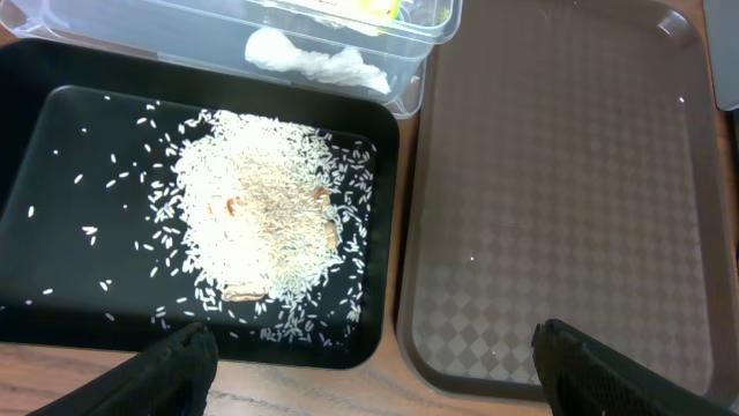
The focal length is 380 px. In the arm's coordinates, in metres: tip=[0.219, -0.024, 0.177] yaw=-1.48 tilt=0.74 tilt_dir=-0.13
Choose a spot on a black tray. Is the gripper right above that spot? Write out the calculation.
Black tray: pixel (60, 76)
Going straight down, the gripper lands at: (319, 321)
Offset right in the picture ≈ -0.197 m
Offset up in the picture ≈ 0.169 m
Picture right, in the arm's axes = (cos(yaw), sin(yaw)) = (cos(-1.48), sin(-1.48)) = (0.091, -0.996)
Picture up, in the arm's axes = (-sin(yaw), cos(yaw)) = (0.996, 0.091)
Move = offset right * picture right + offset up * picture up = -0.197 * (0.091, -0.996) + 0.169 * (0.996, 0.091) = (0.150, 0.212) m
Target = tip + move = (0.219, -0.024) + (0.150, 0.212) = (0.369, 0.188) m
Length of the move = sqrt(0.150^2 + 0.212^2) = 0.260 m
Lined up (within 0.02 m)? 0.260 >= 0.02, so no
